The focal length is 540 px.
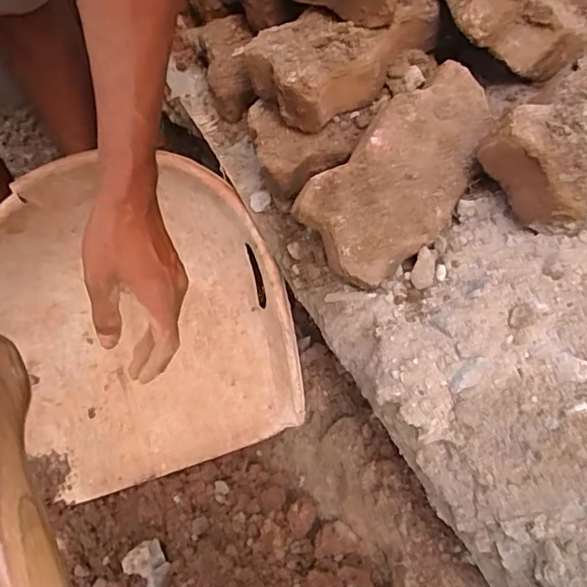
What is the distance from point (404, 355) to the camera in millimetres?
465

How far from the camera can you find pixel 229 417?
691 millimetres

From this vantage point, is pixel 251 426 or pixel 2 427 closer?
pixel 2 427

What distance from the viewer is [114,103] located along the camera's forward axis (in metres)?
0.394

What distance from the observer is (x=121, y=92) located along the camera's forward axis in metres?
0.389

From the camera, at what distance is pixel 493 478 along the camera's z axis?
424 mm

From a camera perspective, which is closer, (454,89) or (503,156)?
(503,156)

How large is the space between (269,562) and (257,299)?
304 millimetres

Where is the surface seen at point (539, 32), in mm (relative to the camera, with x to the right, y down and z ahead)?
(232, -247, 482)

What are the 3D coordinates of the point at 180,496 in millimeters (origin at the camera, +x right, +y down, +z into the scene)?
(-138, 249, 683)

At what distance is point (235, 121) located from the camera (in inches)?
25.33

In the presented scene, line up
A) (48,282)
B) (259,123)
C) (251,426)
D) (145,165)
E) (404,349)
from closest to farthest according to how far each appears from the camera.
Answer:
(145,165), (404,349), (259,123), (251,426), (48,282)

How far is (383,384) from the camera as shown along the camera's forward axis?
1.542 ft

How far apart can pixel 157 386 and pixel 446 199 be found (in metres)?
0.454

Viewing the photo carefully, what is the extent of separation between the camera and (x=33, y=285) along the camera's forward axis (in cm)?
76.5

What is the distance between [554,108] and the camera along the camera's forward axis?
17.30 inches

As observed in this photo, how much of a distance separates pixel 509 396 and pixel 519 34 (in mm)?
338

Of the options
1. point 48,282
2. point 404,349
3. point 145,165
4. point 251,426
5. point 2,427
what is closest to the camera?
point 2,427

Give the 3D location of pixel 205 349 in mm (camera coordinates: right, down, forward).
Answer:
(-116, 74, 726)

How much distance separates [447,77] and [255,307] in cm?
36.6

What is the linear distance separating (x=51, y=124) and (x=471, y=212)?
0.492 m

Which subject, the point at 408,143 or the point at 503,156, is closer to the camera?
the point at 503,156

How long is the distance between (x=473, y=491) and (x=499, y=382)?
0.093 m
